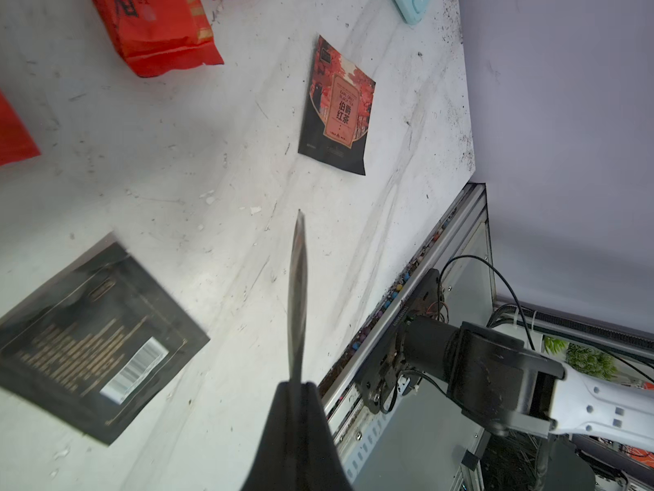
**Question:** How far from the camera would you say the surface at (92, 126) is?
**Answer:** 13.1 centimetres

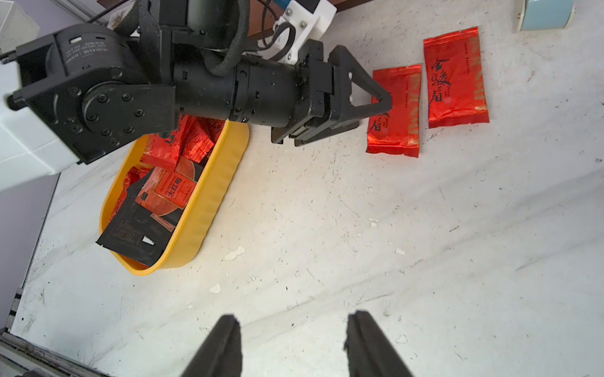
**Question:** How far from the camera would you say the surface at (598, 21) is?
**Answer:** 27.7 centimetres

